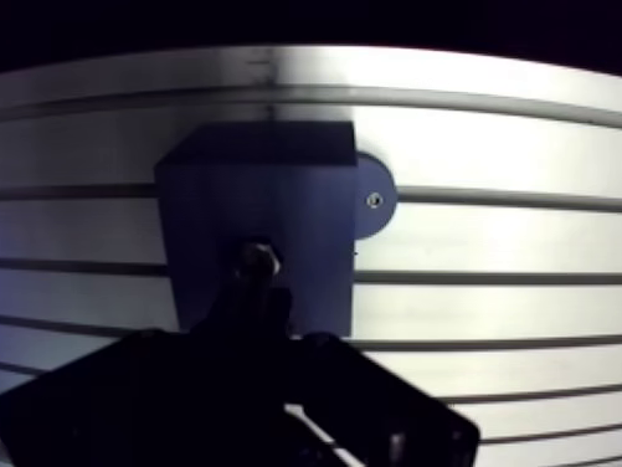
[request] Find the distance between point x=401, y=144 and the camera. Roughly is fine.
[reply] 0.23 meters.
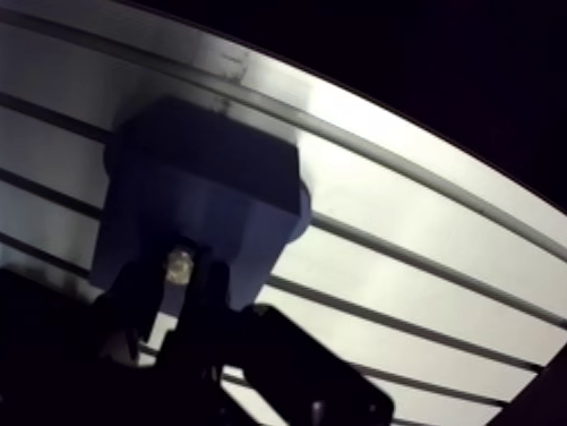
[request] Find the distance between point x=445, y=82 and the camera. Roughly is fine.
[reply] 0.94 meters.
